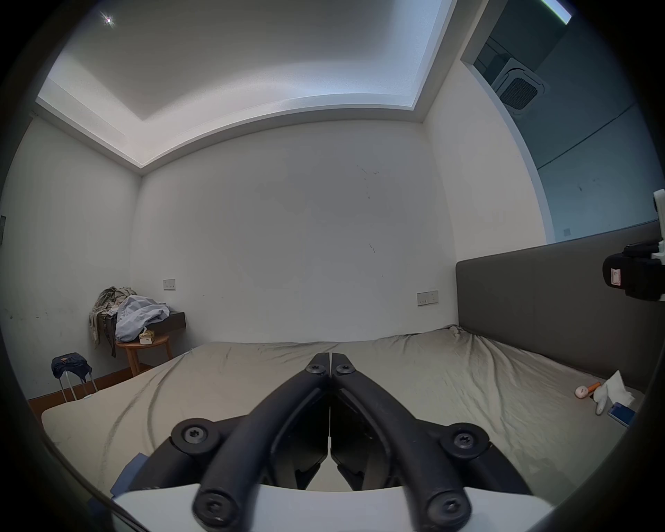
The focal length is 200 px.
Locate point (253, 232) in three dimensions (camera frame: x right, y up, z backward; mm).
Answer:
(-611, 262, -1415)

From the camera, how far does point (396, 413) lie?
55 mm

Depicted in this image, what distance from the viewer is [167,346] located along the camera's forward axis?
102.7 cm

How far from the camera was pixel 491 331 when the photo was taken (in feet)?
2.873

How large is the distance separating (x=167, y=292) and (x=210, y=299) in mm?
539

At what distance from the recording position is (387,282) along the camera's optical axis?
1.362 meters

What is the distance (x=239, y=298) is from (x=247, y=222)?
1.933ft

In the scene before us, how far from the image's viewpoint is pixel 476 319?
3.441 ft

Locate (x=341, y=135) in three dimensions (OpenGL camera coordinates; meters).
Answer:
(0.075, 1.141, -1.460)

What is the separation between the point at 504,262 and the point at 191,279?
2193mm

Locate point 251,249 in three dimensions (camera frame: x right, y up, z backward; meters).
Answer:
(-0.611, 0.134, -1.406)

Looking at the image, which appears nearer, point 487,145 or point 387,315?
point 487,145

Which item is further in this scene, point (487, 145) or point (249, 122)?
point (249, 122)

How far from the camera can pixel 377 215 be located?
4.588ft

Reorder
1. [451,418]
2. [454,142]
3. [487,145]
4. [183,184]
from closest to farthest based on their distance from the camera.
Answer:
[451,418], [487,145], [454,142], [183,184]

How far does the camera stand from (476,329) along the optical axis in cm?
104.0

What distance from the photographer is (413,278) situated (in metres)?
1.358

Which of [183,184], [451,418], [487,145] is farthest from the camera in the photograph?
[183,184]

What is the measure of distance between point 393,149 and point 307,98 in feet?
3.110

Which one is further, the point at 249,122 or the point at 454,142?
the point at 249,122

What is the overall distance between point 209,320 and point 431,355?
1604 millimetres

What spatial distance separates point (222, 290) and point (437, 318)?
167.7 cm

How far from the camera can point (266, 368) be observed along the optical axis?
925 millimetres
